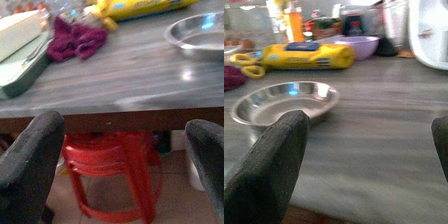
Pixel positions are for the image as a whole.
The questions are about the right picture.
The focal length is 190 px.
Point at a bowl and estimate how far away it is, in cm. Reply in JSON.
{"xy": [280, 102], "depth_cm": 33.0}
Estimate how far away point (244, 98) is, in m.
0.30
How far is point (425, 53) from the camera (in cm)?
46.0
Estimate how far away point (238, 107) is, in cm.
28.3
